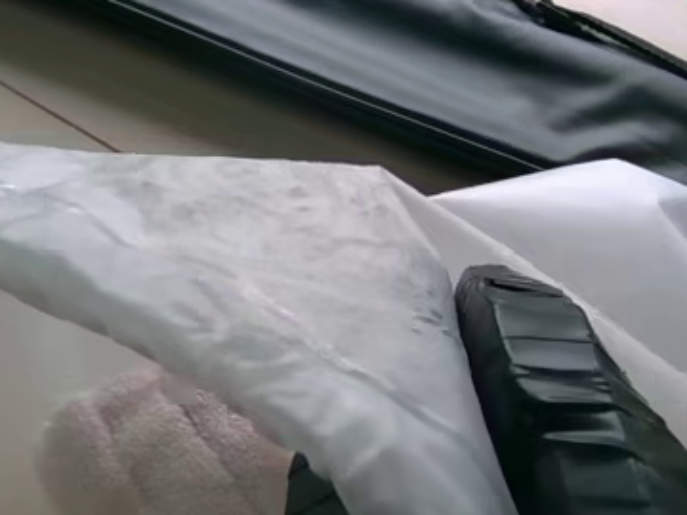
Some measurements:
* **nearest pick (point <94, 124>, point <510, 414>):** Point <510, 414>
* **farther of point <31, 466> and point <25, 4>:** Point <25, 4>
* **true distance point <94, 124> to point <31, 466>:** 12.1 cm
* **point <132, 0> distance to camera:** 25.3 cm
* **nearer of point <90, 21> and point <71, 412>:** Point <71, 412>
